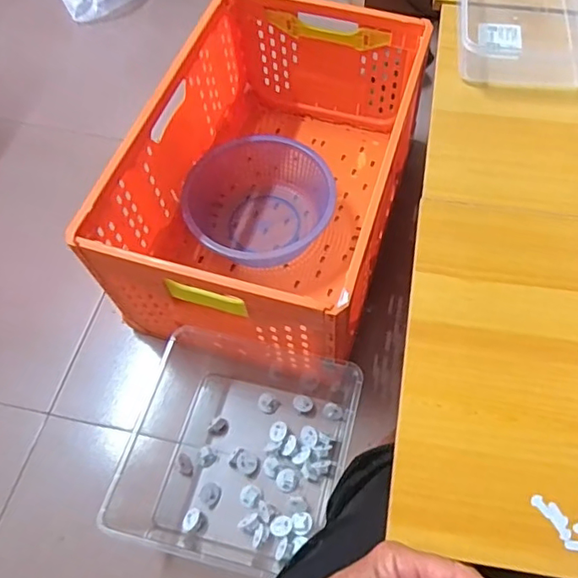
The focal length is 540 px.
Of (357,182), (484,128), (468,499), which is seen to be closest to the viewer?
(468,499)

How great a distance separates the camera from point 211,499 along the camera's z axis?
34.32 inches

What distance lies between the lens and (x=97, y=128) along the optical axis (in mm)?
1482

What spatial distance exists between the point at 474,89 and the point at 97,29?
4.170 ft

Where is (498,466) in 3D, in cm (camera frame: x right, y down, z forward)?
(15.4, 13.0, 39.2)

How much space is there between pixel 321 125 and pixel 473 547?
99.6 centimetres

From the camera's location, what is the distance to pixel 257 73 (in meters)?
1.169

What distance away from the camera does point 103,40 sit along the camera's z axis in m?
1.485

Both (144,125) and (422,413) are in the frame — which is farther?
(144,125)

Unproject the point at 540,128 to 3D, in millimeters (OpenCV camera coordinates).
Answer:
(260, -166, 538)

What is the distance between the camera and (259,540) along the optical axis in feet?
2.732

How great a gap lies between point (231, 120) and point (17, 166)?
49.8 centimetres

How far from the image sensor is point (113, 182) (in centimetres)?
82.8

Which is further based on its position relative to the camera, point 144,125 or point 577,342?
point 144,125

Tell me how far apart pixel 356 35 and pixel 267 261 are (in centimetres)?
45.4

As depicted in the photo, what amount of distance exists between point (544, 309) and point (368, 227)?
31.9cm

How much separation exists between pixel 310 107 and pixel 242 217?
314 millimetres

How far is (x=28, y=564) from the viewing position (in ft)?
2.872

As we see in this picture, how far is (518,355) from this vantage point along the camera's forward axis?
431 mm

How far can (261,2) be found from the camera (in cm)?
100.9

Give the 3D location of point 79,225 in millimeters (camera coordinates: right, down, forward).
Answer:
(-286, -89, 776)

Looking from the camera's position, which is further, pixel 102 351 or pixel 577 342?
pixel 102 351

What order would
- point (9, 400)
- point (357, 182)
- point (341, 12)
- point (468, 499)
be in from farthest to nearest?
point (9, 400), point (357, 182), point (341, 12), point (468, 499)
